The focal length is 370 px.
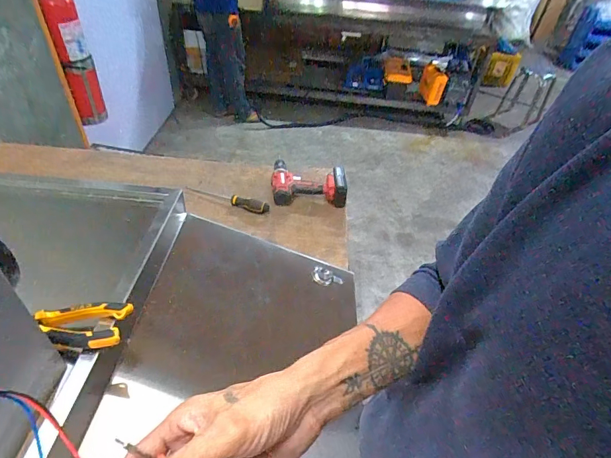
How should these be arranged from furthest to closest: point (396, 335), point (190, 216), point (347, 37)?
1. point (347, 37)
2. point (190, 216)
3. point (396, 335)

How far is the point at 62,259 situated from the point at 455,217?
202.7 cm

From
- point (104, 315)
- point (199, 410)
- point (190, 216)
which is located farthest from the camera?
point (190, 216)

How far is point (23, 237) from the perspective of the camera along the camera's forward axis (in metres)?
0.623

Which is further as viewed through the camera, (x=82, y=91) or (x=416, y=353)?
(x=82, y=91)

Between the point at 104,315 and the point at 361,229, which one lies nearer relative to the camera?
the point at 104,315

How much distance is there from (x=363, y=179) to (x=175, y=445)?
2.225 metres

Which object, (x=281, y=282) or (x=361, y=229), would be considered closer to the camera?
(x=281, y=282)

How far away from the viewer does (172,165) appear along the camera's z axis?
1.077m

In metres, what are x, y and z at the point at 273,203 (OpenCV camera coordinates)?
(-0.086, -0.068, 0.995)

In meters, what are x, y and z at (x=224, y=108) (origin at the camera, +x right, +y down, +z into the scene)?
(-0.579, -0.861, 2.650)

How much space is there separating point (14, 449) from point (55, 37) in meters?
1.614

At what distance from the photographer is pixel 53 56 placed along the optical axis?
1415 millimetres

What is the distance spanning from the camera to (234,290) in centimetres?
62.0

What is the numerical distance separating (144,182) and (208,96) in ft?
4.923

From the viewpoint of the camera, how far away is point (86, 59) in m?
1.610

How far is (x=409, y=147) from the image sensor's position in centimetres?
273.6

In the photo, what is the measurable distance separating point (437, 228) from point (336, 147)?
94.3 centimetres

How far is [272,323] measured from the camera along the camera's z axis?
63.2cm

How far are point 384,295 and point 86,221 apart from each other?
54.75 inches

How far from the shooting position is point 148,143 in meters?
2.481

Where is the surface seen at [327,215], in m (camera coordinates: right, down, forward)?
(0.059, -0.037, 0.996)

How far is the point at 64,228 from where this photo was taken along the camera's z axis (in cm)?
62.1
